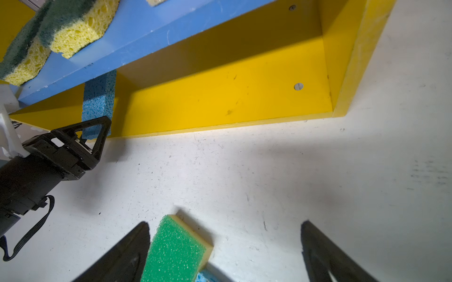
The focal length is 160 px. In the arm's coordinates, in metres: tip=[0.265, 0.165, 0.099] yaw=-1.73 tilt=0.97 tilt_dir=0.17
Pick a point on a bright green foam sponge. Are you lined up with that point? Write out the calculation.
Bright green foam sponge: pixel (179, 252)
Going straight down, the gripper lands at: (259, 221)
Gap right in the image ≈ -0.086 m
Gap up in the image ≈ -0.029 m
Image right, in the arm's axes = (cos(yaw), sin(yaw)) = (cos(-1.73), sin(-1.73)) = (-0.159, -0.987)
Image up, in the arm's axes = (-sin(yaw), cos(yaw)) = (0.987, -0.159)
Move = gap right · image right + gap up · image up = -0.086 · (-0.159, -0.987) + (-0.029) · (0.987, -0.159) = (-0.015, 0.089) m
Target = tip + move = (0.265, 0.165) + (-0.015, 0.089) = (0.250, 0.254) m
Distance to move = √((-0.015)² + 0.089²) = 0.090 m
Lined up (within 0.02 m)? 0.090 ≥ 0.02, so no
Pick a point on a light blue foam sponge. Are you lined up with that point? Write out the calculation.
Light blue foam sponge: pixel (99, 87)
Going straight down, the gripper lands at: (259, 221)
Gap right in the image ≈ -0.261 m
Gap up in the image ≈ 0.207 m
Image right, in the arm's axes = (cos(yaw), sin(yaw)) = (cos(-1.73), sin(-1.73)) = (-0.159, -0.987)
Image up, in the arm's axes = (-sin(yaw), cos(yaw)) = (0.987, -0.159)
Move = gap right · image right + gap up · image up = -0.261 · (-0.159, -0.987) + 0.207 · (0.987, -0.159) = (0.246, 0.225) m
Target = tip + move = (0.265, 0.165) + (0.246, 0.225) = (0.511, 0.390) m
Distance to move = √(0.246² + 0.225²) = 0.333 m
Lined up (within 0.02 m)? 0.333 ≥ 0.02, so no
